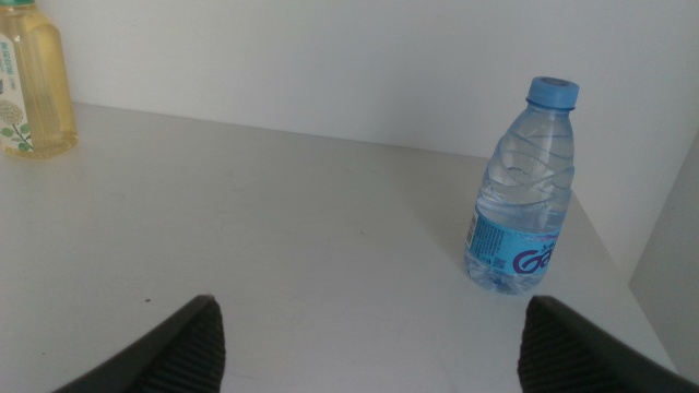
<question>What distance lies between the bottle located at (522, 200) and the tips of the gripper? No need to be exact. Say it as you would aloud.</question>
<answer>ten inches</answer>
